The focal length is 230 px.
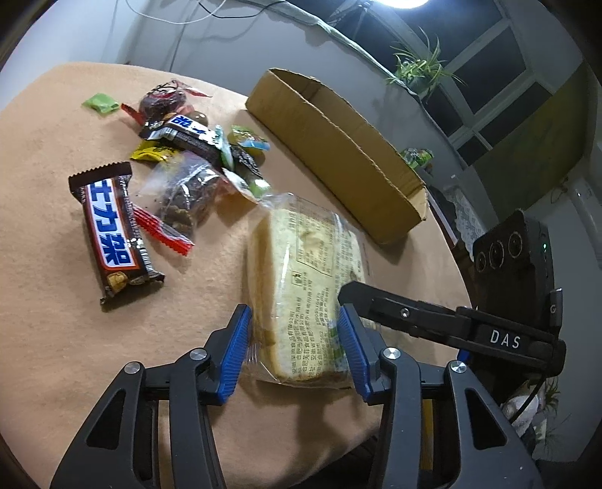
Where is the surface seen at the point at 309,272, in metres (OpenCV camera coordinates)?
(0.007, 0.012, 0.123)

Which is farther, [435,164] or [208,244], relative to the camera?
[435,164]

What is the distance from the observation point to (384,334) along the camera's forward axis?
18.7 centimetres

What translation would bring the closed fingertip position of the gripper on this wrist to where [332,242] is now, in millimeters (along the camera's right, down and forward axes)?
(22, -40, 13)

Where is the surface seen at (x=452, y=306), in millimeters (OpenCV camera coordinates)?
(263, 95, 321)

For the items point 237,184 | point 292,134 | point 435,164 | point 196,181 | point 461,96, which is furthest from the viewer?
point 461,96

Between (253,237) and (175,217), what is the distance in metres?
0.049

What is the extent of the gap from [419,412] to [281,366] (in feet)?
0.205

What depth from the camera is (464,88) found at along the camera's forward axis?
1.168 meters

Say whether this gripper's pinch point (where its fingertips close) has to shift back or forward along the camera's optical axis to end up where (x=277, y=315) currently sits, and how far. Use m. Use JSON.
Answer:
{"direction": "back", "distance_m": 0.027}

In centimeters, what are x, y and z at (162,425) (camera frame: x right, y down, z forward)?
(-6.4, 8.4, 7.2)

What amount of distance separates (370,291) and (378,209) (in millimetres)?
139

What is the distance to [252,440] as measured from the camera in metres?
0.091

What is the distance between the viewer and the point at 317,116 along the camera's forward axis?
8.11 inches

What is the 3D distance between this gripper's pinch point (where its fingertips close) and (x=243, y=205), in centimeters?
9.1

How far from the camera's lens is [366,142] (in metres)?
0.346

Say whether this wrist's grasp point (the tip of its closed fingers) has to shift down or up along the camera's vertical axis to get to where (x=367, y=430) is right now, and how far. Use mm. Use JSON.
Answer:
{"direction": "down", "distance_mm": 100}

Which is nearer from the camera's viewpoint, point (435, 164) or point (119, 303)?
point (119, 303)

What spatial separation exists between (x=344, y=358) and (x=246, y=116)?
27.3 cm

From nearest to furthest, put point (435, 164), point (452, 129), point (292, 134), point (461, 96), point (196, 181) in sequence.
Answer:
point (196, 181) → point (292, 134) → point (435, 164) → point (461, 96) → point (452, 129)

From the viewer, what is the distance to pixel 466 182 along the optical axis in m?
1.042

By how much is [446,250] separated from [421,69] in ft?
2.053

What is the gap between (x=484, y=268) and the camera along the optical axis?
0.483 ft

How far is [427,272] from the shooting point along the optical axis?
12.52 inches

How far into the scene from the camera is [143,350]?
0.287 feet

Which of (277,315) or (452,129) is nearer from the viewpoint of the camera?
(277,315)

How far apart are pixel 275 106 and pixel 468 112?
2.213 m
